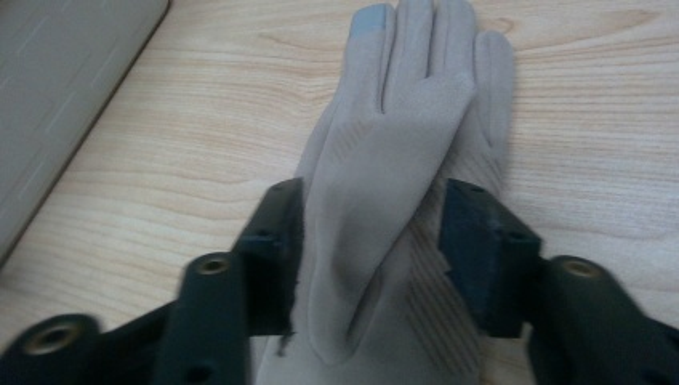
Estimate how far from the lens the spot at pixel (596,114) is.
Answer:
12.9 cm.
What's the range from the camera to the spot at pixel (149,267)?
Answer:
16.3 cm.
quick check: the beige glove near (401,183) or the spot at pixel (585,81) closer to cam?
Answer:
The beige glove near (401,183).
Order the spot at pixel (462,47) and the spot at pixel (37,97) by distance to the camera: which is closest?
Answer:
The spot at pixel (462,47).
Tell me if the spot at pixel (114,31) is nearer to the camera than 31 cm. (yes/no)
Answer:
Yes.
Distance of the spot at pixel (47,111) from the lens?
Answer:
19.6 cm.
